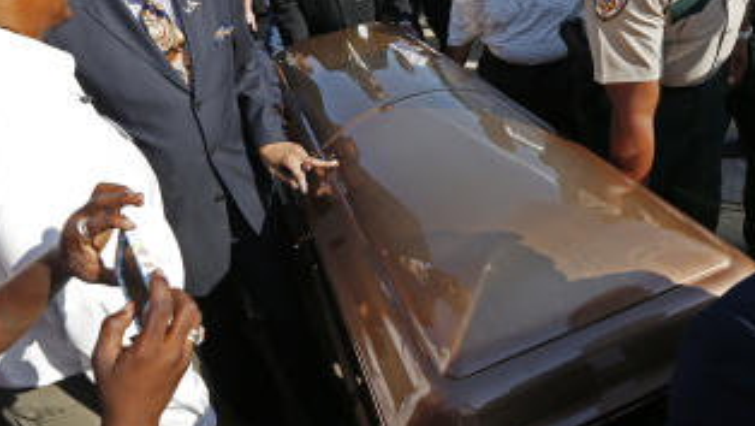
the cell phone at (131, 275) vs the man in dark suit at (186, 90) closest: the cell phone
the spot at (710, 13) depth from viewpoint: 134.0cm
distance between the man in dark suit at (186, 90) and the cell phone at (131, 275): 53.7cm
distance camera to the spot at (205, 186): 135.7cm
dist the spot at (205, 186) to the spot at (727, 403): 102.5cm
